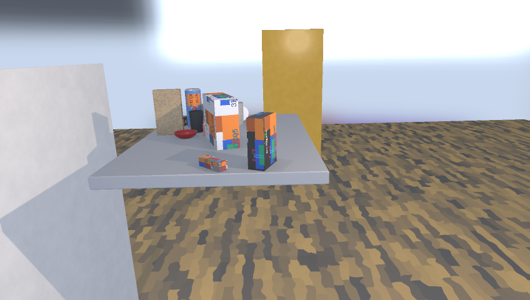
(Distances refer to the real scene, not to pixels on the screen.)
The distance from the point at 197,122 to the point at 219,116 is 24.2 cm.
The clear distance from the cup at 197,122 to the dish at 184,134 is 2.3 cm.
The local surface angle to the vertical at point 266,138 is 0°.
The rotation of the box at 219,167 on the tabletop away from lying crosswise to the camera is 42°.
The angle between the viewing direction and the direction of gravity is 74°.
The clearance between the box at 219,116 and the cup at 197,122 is 6.5 cm.
